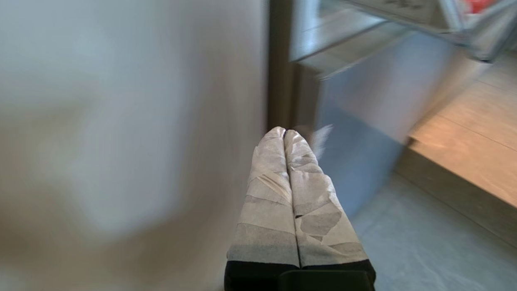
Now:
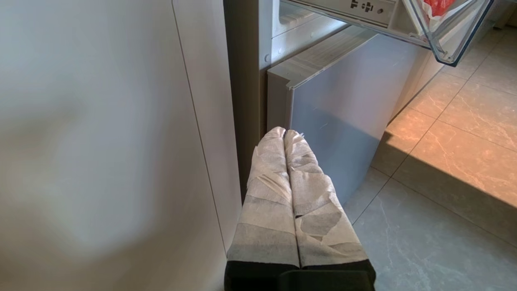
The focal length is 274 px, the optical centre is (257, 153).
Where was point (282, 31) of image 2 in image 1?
[316, 24]
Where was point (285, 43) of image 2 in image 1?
[318, 36]
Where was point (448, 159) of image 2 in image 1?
[475, 170]
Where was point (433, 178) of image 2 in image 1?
[457, 188]
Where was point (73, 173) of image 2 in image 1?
[120, 142]
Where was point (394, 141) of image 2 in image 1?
[418, 147]
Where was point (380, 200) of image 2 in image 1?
[399, 205]
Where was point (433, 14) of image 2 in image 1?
[471, 11]
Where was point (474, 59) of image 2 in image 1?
[513, 70]
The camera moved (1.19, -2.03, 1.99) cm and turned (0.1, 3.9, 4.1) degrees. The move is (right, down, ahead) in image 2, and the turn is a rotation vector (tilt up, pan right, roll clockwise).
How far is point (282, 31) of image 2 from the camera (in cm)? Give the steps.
Same point in image 1: (316, 24)
Lens distortion: small
Corrected for the turn = (316, 24) rotated by (-0.1, -3.9, -4.1) degrees = (288, 23)
Shift in y = 23 - 31 = -8 px, too small to triangulate
Depth ≈ 38.9 cm
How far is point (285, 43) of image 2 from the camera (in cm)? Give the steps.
Same point in image 1: (318, 36)
Lens distortion: small
Corrected for the turn = (318, 36) rotated by (-0.1, -3.9, -4.1) degrees = (290, 35)
Shift in y = 35 - 43 = -8 px, too small to triangulate
Depth ≈ 40.6 cm
